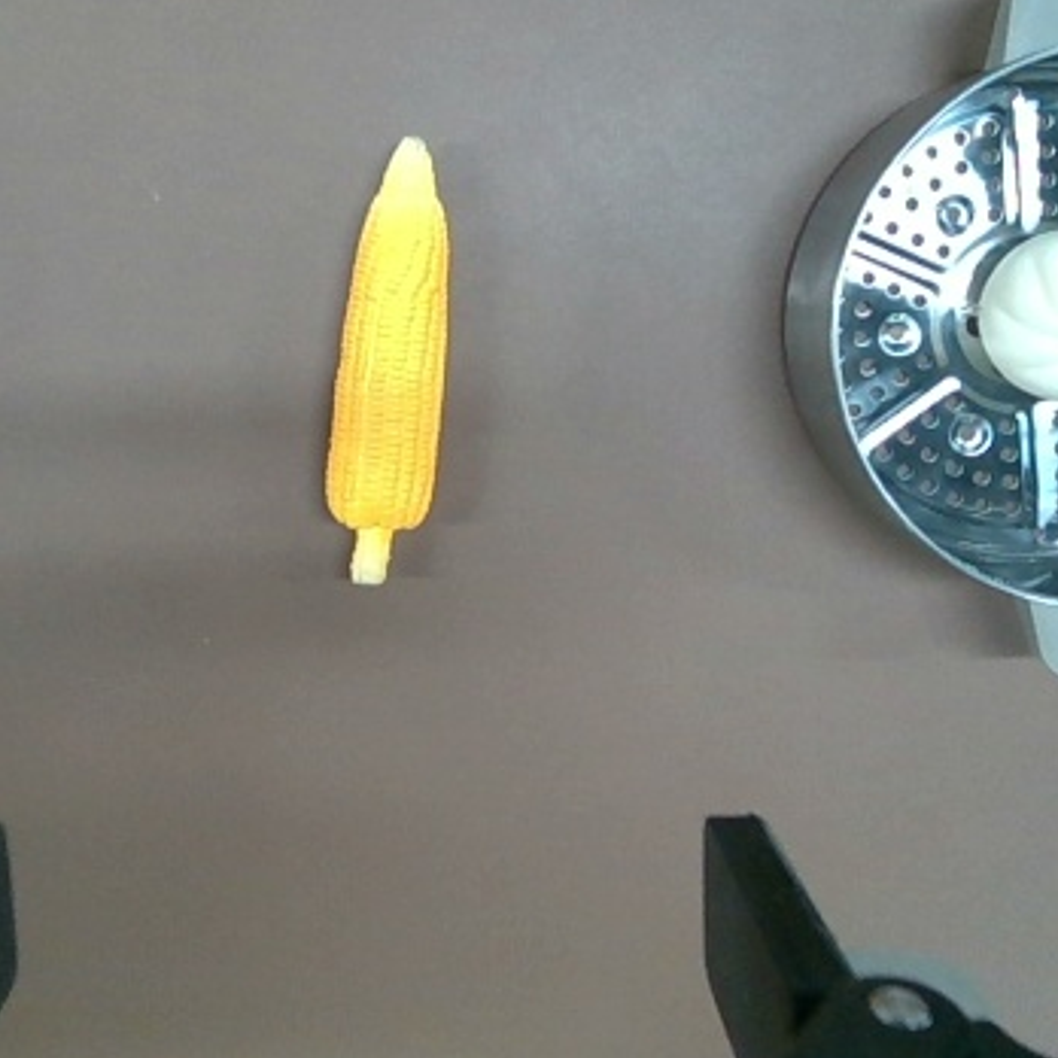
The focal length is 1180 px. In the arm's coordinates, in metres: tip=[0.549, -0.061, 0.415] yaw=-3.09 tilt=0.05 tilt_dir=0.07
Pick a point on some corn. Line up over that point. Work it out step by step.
Corn: at (381, 472)
Spot straight below the gripper: (451, 433)
Gap right in the picture ≈ -0.032 m
Gap up in the picture ≈ -0.012 m
Picture right, in the arm's axes = (cos(yaw), sin(yaw)) = (cos(-3.09), sin(-3.09)) = (-0.999, -0.052)
Picture up, in the arm's axes = (-sin(yaw), cos(yaw)) = (0.052, -0.999)
Move = gap right × picture right + gap up × picture up = -0.032 × (-0.999, -0.052) + (-0.012) × (0.052, -0.999) = (0.031, 0.014) m
Goal = tip + move = (0.549, -0.061) + (0.031, 0.014) = (0.580, -0.047) m
Distance to move = √(0.031² + 0.014²) = 0.034 m
Lined up to begin with (within 0.02 m)? 0.034 ≥ 0.02, so no
